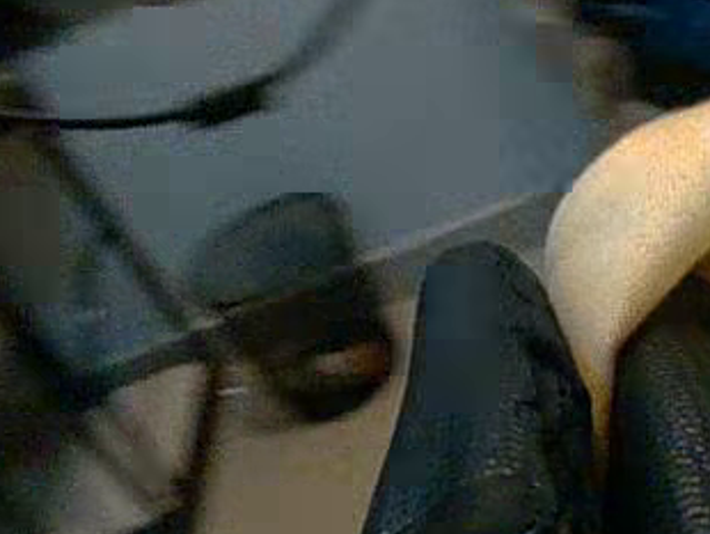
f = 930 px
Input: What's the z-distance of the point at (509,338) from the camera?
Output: Roughly 7.2 cm.
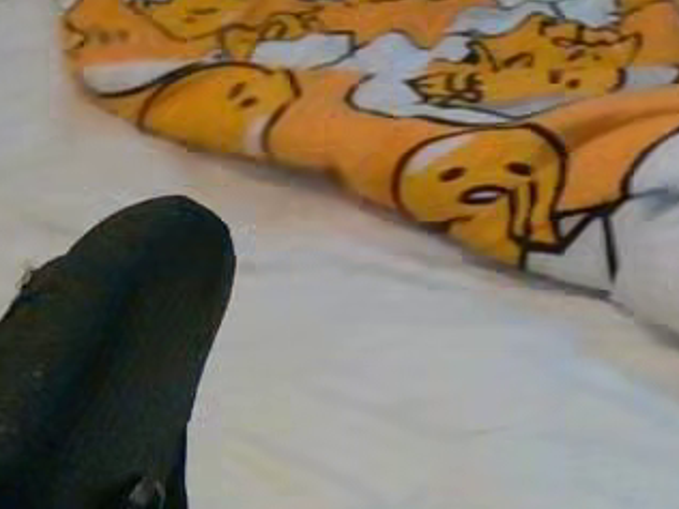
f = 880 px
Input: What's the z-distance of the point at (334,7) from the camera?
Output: Roughly 80.8 cm.
